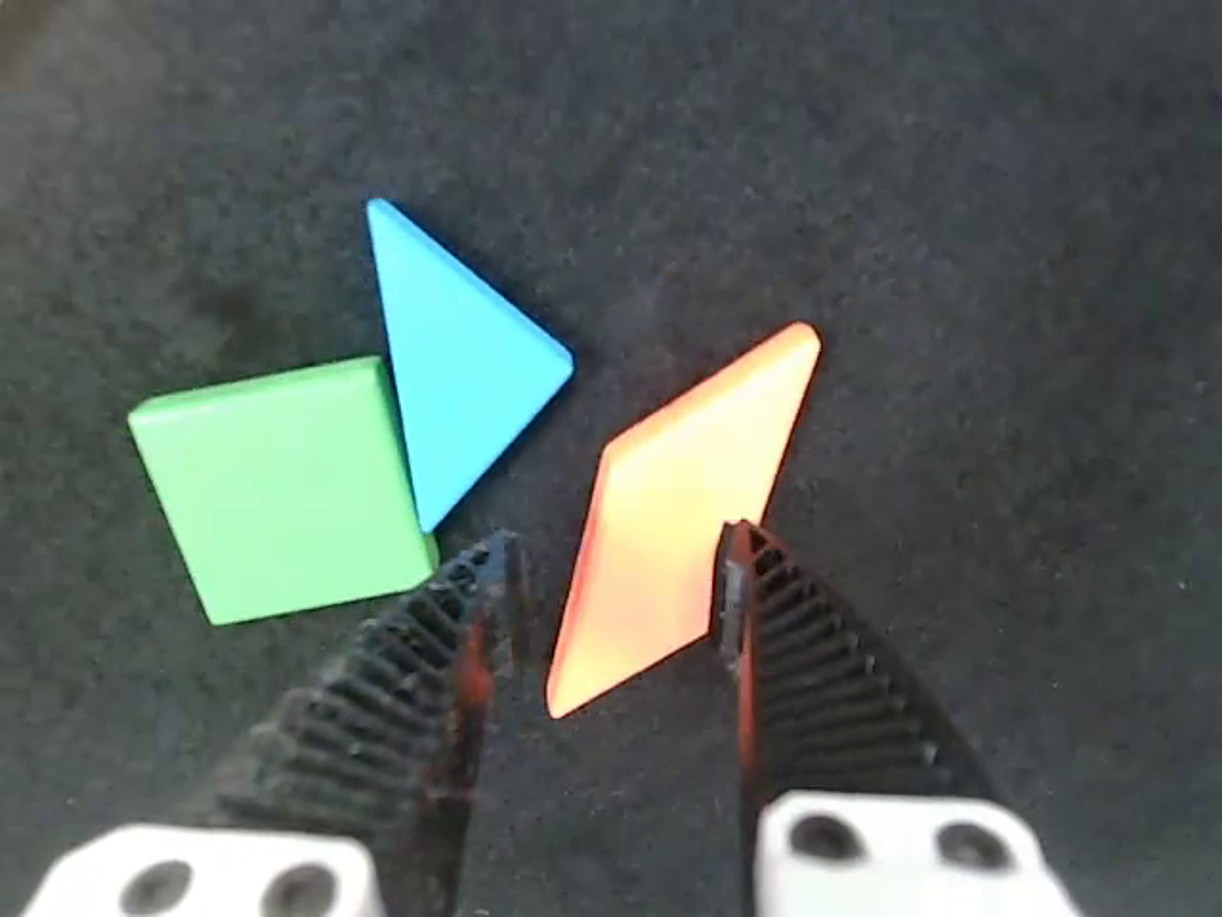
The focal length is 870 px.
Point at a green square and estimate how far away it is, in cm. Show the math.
Pixel: (277, 472)
Edge pixels: (167, 516), (405, 468)
Size in pixels = sqrt((405 - 167)**2 + (516 - 468)**2) = 243 px
True size ~ 3.5 cm
Depth = focal length * true size / size in pixels = 870 * 3.5 / 243 = 12.5 cm
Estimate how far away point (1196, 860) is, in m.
0.19
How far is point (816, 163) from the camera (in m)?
0.12
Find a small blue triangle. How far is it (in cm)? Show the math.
Pixel: (478, 367)
Edge pixels: (394, 366), (552, 339)
Size in pixels = sqrt((552 - 394)**2 + (366 - 339)**2) = 160 px
True size ~ 2.2 cm
Depth = focal length * true size / size in pixels = 870 * 2.2 / 160 = 12.0 cm
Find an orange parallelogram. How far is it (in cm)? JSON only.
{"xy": [694, 469], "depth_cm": 13.2}
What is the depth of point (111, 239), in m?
0.12
